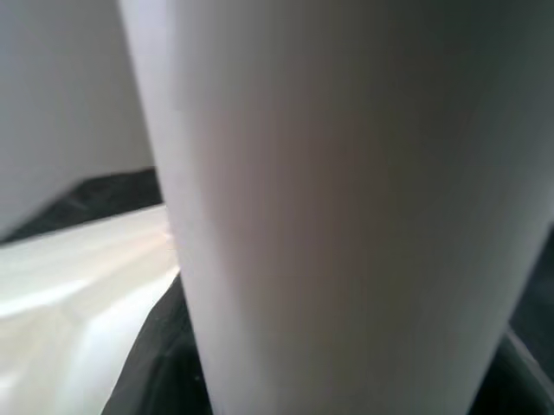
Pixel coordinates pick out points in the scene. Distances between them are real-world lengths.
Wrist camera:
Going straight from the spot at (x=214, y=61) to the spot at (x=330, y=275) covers 3 centimeters.
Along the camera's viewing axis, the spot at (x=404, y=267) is 5 centimeters out.
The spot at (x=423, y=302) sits 5 centimeters from the camera.
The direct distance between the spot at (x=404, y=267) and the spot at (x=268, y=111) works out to 3 centimeters.
